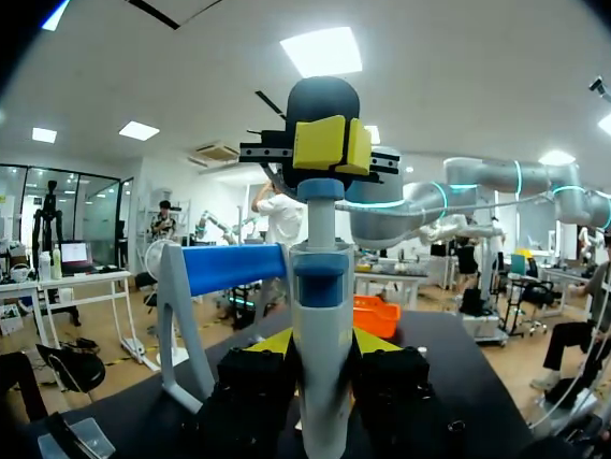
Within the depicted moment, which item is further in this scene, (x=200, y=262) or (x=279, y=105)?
(x=279, y=105)

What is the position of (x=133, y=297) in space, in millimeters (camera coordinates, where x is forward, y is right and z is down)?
(2733, -2742, 996)

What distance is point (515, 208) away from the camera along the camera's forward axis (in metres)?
3.971

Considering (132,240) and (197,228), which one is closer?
(197,228)

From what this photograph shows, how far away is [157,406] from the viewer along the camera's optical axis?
230mm

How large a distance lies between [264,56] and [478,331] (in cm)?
333.7

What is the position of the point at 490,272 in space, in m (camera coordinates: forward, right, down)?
(1.944, 2.098, 0.458)

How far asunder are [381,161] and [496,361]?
7.561 feet

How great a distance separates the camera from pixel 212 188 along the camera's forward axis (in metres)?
5.614

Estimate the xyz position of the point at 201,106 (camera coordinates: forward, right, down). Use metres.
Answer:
(2.403, -1.350, -1.579)

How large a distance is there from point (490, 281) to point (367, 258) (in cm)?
157.3

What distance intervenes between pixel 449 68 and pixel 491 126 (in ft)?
4.438

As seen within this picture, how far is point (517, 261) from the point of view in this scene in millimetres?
1738

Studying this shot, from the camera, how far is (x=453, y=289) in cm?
411.1

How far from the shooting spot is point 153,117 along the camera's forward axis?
2.422 meters

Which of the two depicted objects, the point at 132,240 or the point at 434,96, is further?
the point at 132,240

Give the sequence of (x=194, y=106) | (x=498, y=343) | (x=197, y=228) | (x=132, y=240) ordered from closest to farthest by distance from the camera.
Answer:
(x=498, y=343) → (x=194, y=106) → (x=197, y=228) → (x=132, y=240)

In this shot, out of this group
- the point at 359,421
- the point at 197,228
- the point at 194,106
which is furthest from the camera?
the point at 197,228

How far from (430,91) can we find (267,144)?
2.594 m

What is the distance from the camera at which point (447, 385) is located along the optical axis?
1.032 ft

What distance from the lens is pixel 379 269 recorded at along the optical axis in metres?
1.946

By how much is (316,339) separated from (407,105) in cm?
291.7

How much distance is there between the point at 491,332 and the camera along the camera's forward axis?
1.570 meters
